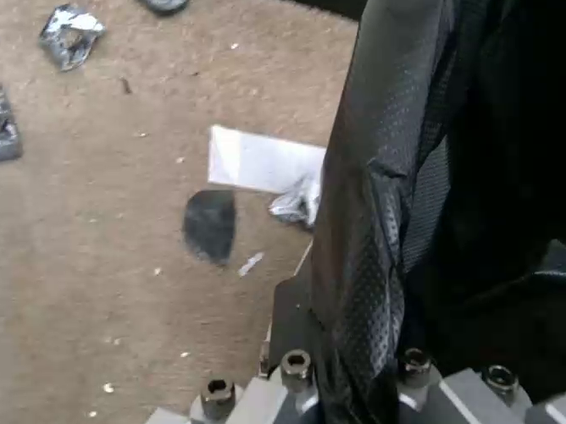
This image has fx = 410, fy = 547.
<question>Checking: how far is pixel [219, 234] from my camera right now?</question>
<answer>Around 40 centimeters.</answer>
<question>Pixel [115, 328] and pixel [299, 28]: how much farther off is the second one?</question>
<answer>Around 17 centimeters.</answer>
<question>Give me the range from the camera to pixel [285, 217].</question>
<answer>Around 43 centimeters.</answer>
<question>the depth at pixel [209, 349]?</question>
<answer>Around 37 centimeters.</answer>
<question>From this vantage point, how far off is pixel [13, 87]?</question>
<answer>Around 40 centimeters.</answer>
